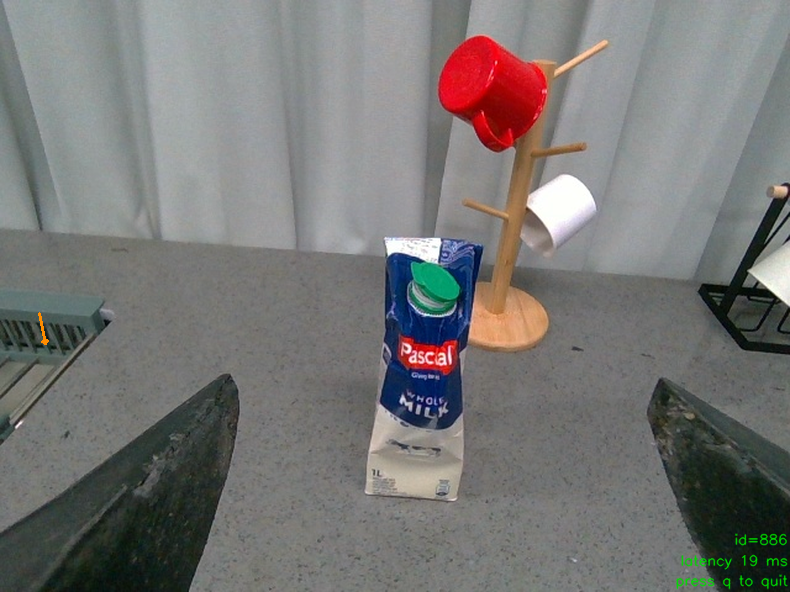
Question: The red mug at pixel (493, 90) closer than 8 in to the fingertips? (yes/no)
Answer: No

